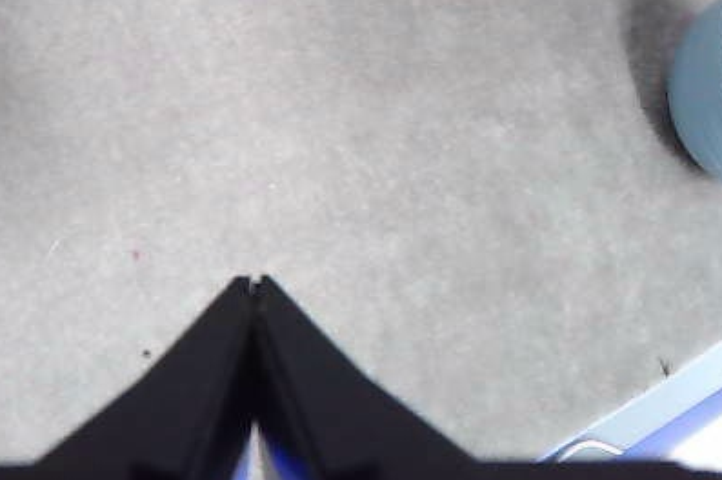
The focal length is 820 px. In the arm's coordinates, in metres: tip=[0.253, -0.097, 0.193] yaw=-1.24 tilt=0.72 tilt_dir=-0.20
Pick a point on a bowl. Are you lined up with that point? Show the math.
Bowl: at (711, 91)
Where the gripper would land if lowered straight down: (43, 343)
Offset right in the image ≈ 0.303 m
Offset up in the image ≈ 0.115 m
Image right, in the arm's axes = (cos(yaw), sin(yaw)) = (cos(-1.24), sin(-1.24)) = (0.325, -0.946)
Image up, in the arm's axes = (-sin(yaw), cos(yaw)) = (0.946, 0.325)
Move = offset right * image right + offset up * image up = 0.303 * (0.325, -0.946) + 0.115 * (0.946, 0.325) = (0.207, -0.249) m
Goal = tip + move = (0.253, -0.097) + (0.207, -0.249) = (0.460, -0.346) m
Distance to move = sqrt(0.207^2 + (-0.249)^2) = 0.324 m
Lined up (within 0.02 m)? 0.324 >= 0.02, so no
